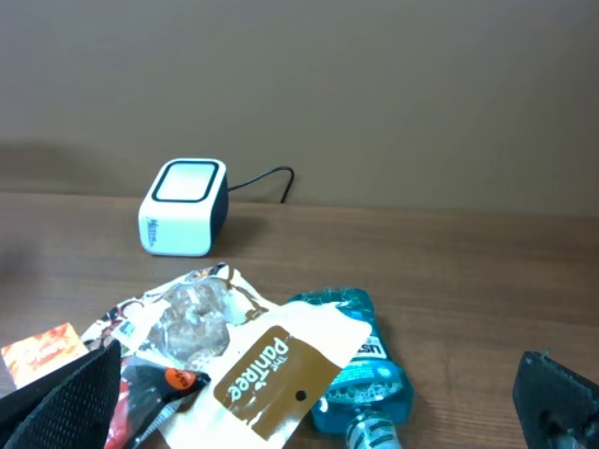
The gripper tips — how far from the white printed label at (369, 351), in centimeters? 22 cm.
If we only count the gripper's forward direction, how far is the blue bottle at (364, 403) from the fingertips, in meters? 0.12 m.
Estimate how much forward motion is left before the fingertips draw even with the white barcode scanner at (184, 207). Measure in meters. 0.37 m.
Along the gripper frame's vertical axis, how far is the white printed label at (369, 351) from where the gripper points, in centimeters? Down 14 cm.
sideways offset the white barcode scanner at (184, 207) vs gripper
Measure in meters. Left 0.16 m.
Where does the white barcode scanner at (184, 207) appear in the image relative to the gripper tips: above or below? Above.
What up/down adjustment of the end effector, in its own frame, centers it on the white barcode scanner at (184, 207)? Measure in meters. Down 0.12 m.
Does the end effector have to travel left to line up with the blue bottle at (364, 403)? No.
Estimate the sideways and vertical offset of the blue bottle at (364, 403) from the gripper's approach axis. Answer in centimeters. Right 3 cm, down 15 cm.
